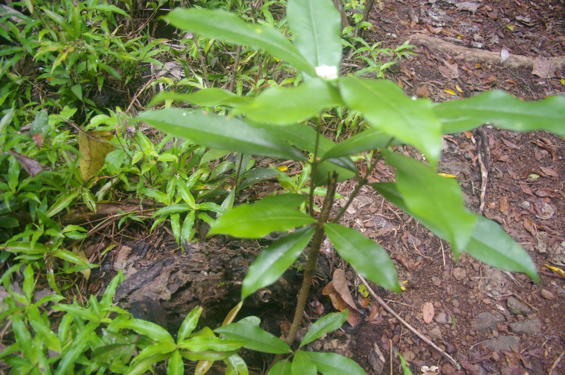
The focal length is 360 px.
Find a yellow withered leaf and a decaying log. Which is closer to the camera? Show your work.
Yellow withered leaf: at (93, 152), depth ≈ 70.6 cm
Decaying log: at (202, 285), depth ≈ 57.0 cm
Compare the depths: 57.0 < 70.6
Answer: decaying log
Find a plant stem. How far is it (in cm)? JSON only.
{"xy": [312, 260], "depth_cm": 45.1}
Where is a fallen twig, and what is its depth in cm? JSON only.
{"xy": [405, 323], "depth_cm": 66.2}
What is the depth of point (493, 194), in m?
0.864
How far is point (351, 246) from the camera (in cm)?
39.1
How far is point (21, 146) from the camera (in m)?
0.616
